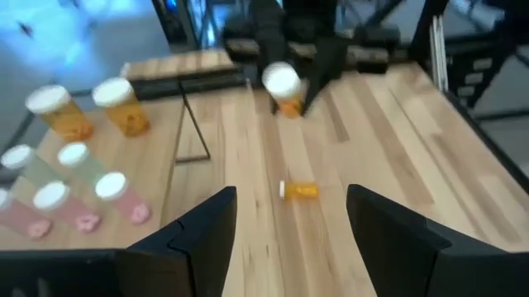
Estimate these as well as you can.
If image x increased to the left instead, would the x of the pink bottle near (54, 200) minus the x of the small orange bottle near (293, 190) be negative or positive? Positive
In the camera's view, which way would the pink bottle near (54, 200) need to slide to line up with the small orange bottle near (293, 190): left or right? Right
